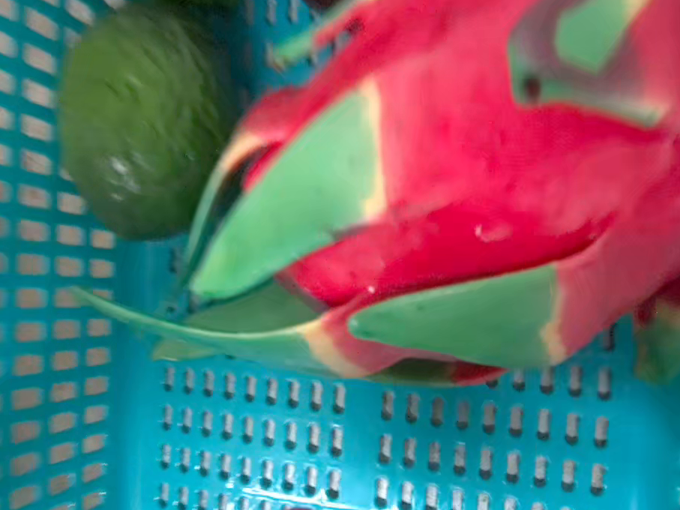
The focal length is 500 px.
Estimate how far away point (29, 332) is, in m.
0.17
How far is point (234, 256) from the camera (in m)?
0.11
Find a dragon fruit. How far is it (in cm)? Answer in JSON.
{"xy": [504, 184], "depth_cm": 8.4}
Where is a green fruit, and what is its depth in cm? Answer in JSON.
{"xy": [144, 94], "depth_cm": 14.5}
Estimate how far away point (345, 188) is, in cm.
9.1
